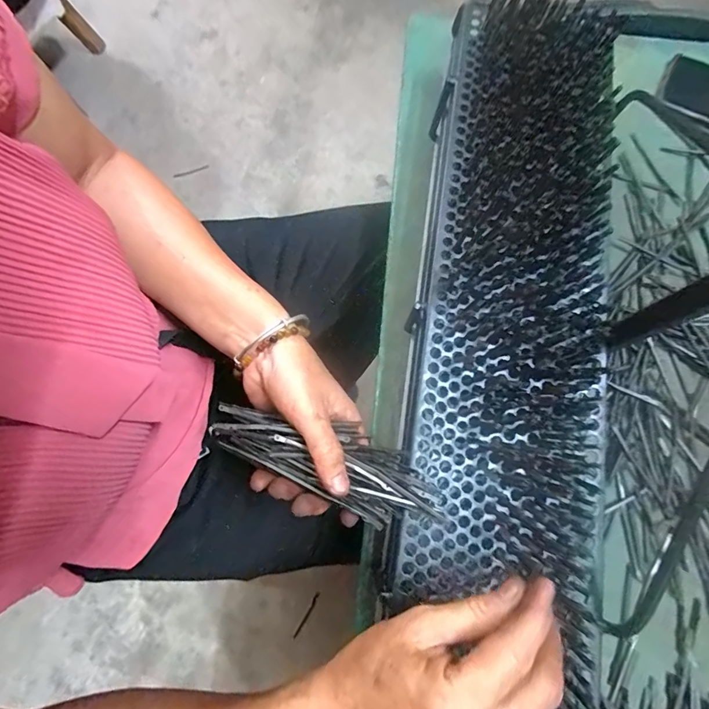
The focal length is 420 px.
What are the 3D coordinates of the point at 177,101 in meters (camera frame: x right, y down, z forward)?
(-0.535, -0.765, 1.266)

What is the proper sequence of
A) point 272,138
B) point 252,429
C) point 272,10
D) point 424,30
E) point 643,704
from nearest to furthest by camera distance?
point 252,429
point 643,704
point 424,30
point 272,138
point 272,10

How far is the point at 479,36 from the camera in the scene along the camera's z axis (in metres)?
0.39

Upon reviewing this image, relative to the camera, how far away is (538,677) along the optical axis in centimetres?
19.5

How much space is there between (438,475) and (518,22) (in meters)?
0.38

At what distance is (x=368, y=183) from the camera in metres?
1.17

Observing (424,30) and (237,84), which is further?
(237,84)

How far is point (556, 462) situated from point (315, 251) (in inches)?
13.95

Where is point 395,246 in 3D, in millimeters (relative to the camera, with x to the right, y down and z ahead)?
(43, -111, 432)

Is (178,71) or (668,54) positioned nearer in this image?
(668,54)

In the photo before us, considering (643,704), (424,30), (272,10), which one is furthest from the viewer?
(272,10)

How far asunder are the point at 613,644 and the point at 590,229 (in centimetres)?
34.7

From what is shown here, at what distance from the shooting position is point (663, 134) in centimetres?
47.2

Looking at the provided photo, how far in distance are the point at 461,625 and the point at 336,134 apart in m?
1.24

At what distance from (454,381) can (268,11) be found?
1.58m

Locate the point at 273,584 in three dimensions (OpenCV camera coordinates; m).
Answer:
(-0.179, 0.508, 0.924)

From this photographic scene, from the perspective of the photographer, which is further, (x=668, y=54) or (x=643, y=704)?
(x=668, y=54)

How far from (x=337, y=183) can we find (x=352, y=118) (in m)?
0.18

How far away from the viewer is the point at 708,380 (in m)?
0.41

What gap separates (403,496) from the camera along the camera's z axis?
0.938 ft

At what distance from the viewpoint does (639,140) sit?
47.6cm

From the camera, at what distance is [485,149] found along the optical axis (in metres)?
0.35

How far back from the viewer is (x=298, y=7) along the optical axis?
4.483 ft
